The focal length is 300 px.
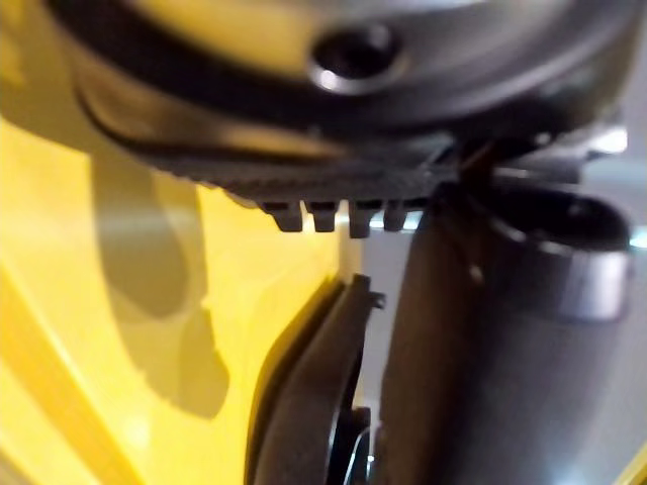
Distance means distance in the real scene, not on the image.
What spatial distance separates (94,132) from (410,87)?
0.283 ft

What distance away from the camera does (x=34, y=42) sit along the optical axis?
64 mm

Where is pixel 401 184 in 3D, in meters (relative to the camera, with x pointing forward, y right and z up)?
(0.065, 0.014, 0.016)

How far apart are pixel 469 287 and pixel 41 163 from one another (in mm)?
101

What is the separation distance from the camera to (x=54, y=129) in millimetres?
73

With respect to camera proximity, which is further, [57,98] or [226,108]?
[57,98]

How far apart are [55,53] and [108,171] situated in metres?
0.030

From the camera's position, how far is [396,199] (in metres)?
0.088

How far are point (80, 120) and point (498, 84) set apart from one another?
97mm

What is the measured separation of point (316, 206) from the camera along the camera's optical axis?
105 mm

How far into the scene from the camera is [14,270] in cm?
7.4

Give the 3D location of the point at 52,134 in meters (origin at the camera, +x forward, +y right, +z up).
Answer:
(0.073, -0.070, 0.030)

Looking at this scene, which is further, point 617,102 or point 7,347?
point 7,347

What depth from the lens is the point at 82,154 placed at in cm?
8.0

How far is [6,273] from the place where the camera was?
0.239 feet

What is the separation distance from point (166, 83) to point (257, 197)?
0.122 ft

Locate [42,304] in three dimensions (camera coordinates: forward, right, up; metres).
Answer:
(0.080, -0.079, -0.012)

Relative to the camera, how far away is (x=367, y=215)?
0.105 metres

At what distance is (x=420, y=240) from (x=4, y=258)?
0.100 meters

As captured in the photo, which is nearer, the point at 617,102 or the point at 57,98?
the point at 617,102

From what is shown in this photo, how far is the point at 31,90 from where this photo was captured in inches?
2.60
